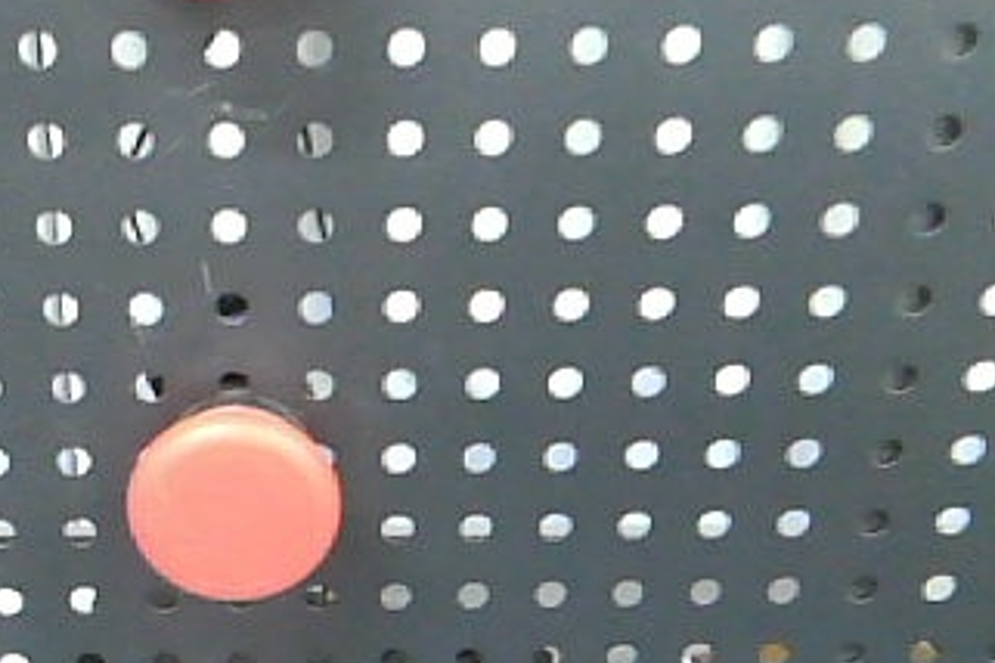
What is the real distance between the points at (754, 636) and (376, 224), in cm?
11.9
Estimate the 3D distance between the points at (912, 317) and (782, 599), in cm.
6.3
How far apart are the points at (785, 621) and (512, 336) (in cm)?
8.8
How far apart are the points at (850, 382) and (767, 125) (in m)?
0.05
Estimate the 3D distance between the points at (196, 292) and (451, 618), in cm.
8.6
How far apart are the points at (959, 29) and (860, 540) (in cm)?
10.1
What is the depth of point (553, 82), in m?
0.26
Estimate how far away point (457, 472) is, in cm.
29.8
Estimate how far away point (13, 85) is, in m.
0.26
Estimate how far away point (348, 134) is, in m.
0.27
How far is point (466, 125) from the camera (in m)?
0.27
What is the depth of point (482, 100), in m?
0.27
